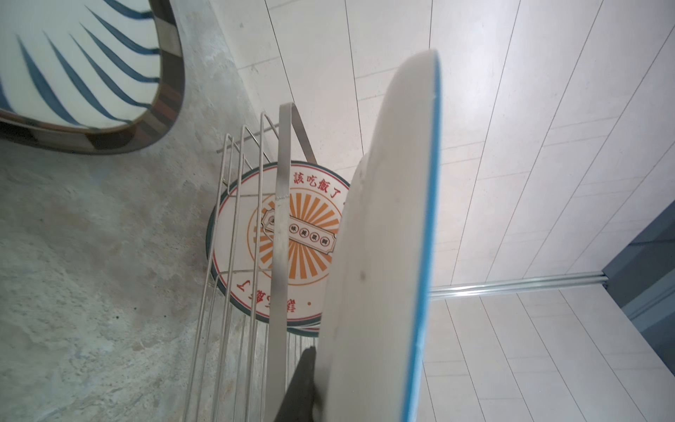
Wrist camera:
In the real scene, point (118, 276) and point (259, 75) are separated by four hundred millimetres, point to point.
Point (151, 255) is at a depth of one hundred ninety-six millimetres.
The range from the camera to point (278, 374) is one hundred fifty-two millimetres.
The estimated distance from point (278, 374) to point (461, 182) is six hundred five millimetres.
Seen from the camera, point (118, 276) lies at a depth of one hundred sixty-eight millimetres.
